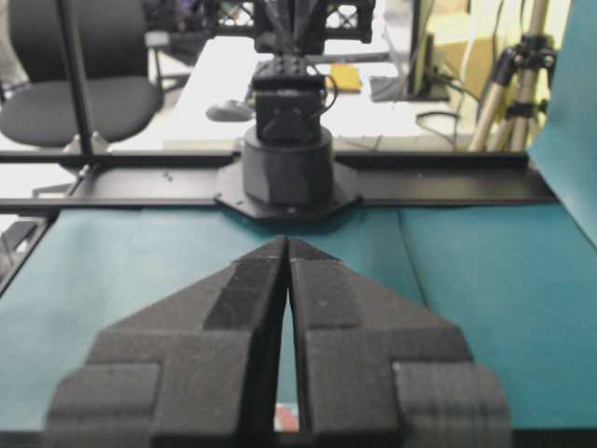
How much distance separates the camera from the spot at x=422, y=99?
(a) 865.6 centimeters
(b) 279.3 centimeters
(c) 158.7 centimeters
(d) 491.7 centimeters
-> c
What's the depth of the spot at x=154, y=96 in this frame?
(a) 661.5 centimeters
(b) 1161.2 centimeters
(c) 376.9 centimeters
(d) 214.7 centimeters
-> d
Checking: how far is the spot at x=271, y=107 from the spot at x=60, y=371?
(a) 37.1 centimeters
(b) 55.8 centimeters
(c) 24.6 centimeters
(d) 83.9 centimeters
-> a
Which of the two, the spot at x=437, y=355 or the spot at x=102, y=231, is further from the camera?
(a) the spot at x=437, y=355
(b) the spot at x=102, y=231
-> b
